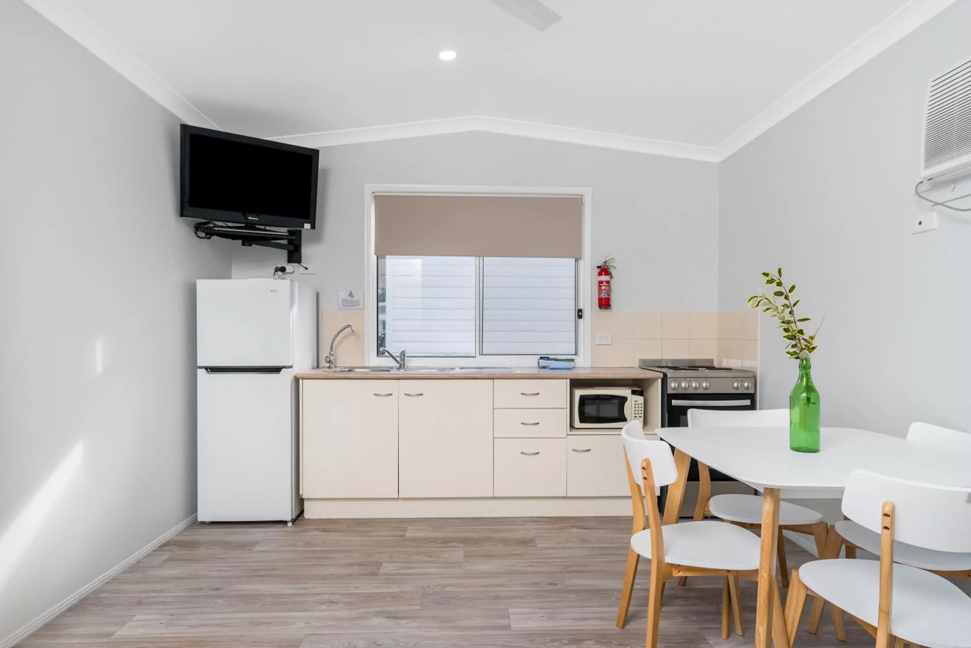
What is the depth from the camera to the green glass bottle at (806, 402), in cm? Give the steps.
Opposite edges: (805, 352), (804, 452)
Real size across the view ≈ 35.2 cm
Size in the image = √((805 − 804)² + (452 − 352)²) = 100 px
Focal length ≈ 590 px
Depth = focal length × real size / size in the image = 590 × 35.2 / 100 = 207.7 cm
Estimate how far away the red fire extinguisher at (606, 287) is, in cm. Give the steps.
Opposite edges: (606, 258), (606, 309)
Real size across the view ≈ 37.6 cm
Size in the image = 309 − 258 = 51 px
Depth = focal length × real size / size in the image = 590 × 37.6 / 51 = 435.0 cm
